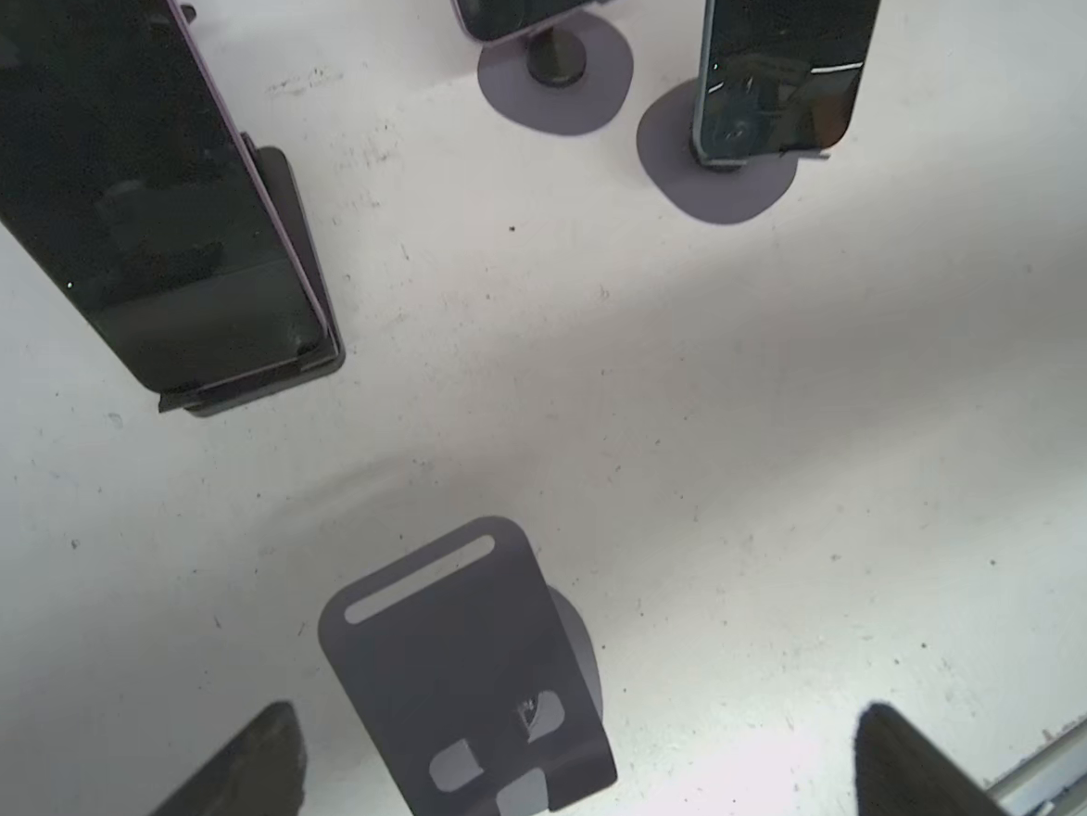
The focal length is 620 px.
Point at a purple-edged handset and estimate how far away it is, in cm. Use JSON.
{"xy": [66, 149], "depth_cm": 18.0}
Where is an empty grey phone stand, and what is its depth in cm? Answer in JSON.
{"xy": [470, 698], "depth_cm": 17.7}
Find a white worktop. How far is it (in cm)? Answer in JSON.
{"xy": [854, 401], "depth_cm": 30.3}
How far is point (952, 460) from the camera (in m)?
0.30
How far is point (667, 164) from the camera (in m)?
0.34
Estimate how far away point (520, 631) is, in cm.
17.7
